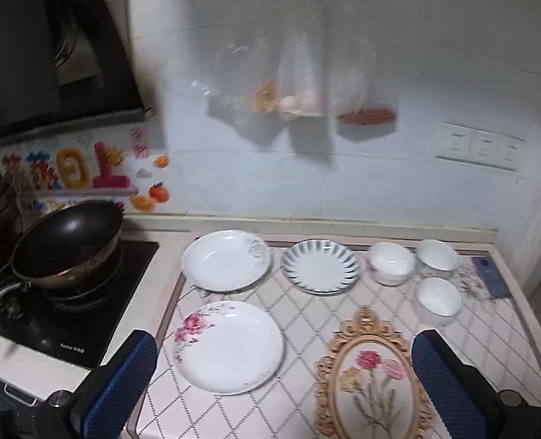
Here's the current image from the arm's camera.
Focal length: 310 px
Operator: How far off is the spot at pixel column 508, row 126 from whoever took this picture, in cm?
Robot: The distance between the lens and the spot at pixel column 508, row 126 is 57.9 centimetres.
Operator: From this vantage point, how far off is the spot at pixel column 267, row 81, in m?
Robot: From where the picture was taken, the spot at pixel column 267, row 81 is about 0.541 metres away.
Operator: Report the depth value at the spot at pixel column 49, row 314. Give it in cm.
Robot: The spot at pixel column 49, row 314 sits 57.7 centimetres from the camera.
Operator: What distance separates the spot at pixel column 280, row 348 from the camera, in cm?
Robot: Measured from the camera, the spot at pixel column 280, row 348 is 53.4 centimetres away.
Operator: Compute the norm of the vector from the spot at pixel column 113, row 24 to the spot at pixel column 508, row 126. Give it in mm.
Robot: The vector from the spot at pixel column 113, row 24 to the spot at pixel column 508, row 126 has a length of 877 millimetres.
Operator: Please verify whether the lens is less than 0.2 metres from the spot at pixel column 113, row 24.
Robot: No
